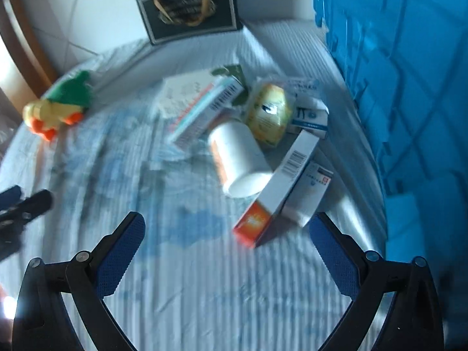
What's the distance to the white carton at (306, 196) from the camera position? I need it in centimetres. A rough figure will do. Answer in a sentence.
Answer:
I'd estimate 18 cm.
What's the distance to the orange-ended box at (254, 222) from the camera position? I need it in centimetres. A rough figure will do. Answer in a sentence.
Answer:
I'd estimate 16 cm.
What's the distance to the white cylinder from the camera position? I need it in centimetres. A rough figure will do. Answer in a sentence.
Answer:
I'd estimate 18 cm.
